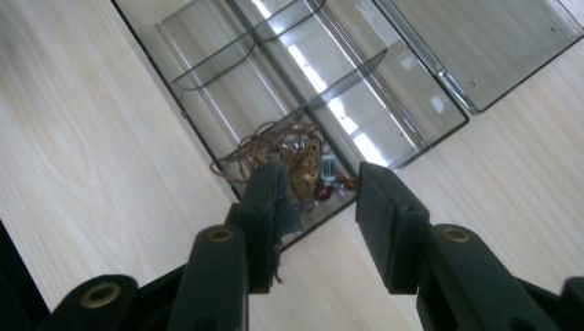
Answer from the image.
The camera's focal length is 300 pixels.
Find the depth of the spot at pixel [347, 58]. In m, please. 0.206 m
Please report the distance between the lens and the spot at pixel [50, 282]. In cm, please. 20.0 cm
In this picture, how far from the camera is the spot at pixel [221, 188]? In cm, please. 20.1 cm
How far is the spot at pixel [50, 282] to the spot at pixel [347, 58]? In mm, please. 252 mm
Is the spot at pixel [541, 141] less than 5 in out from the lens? nope
